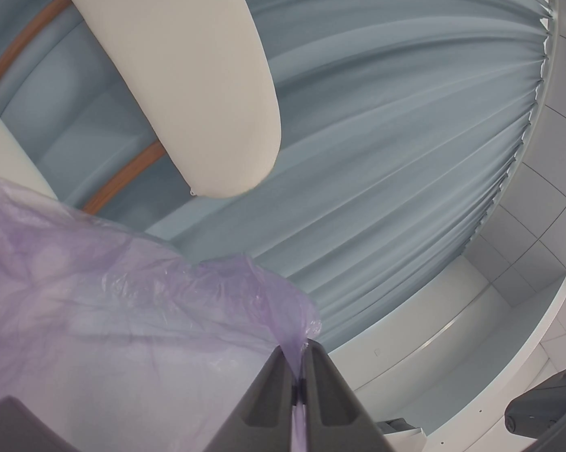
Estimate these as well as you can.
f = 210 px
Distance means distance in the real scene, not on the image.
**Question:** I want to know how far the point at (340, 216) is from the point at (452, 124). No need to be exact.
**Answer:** I get 492 millimeters.

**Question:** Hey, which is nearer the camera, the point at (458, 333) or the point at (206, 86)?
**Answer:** It's the point at (206, 86).

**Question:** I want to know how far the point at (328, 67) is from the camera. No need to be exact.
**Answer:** Depth: 372 millimeters.

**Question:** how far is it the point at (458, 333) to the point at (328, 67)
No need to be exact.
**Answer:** Close to 2994 millimeters.

